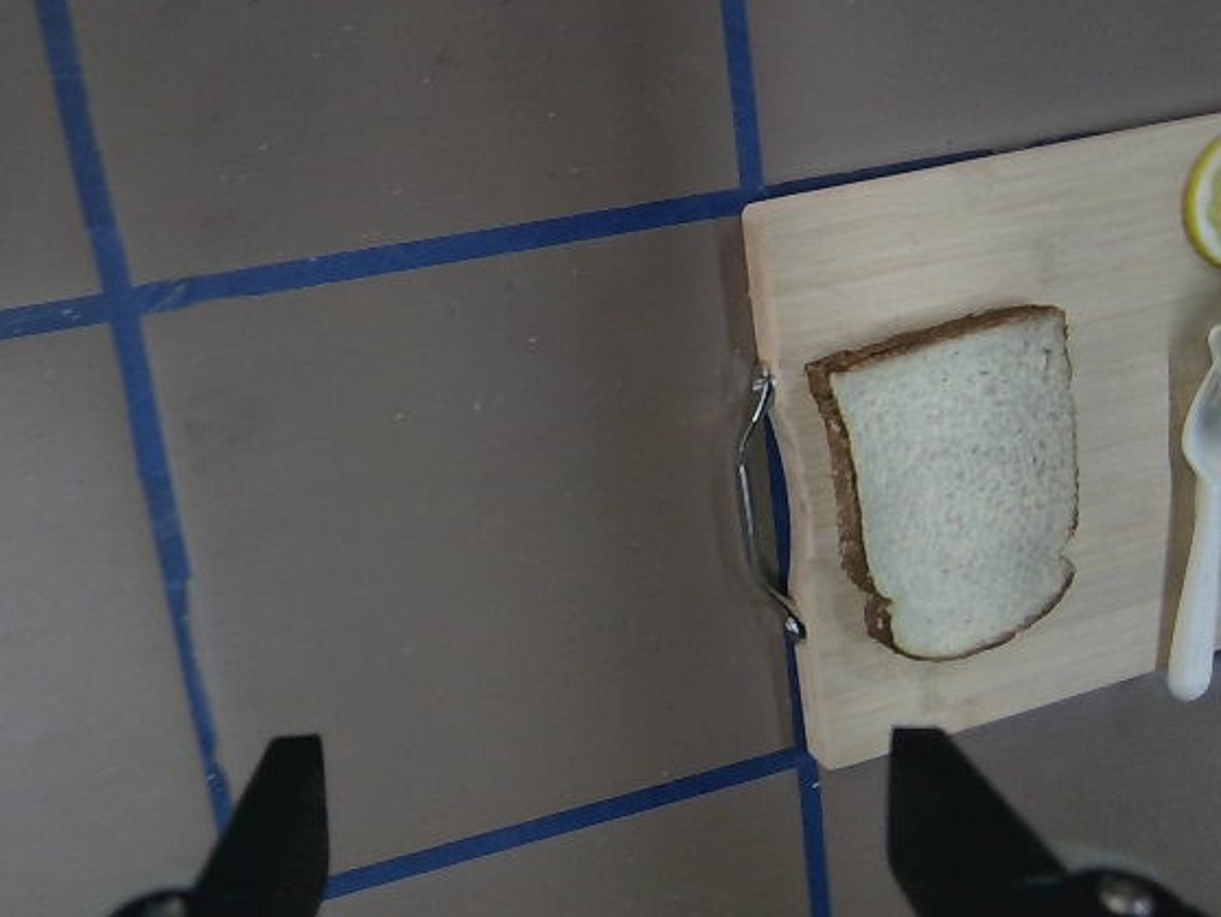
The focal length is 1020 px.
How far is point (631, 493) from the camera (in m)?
0.402
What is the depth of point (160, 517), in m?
0.365
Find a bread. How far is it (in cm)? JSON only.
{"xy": [950, 419], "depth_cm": 40.2}
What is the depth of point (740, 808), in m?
0.437
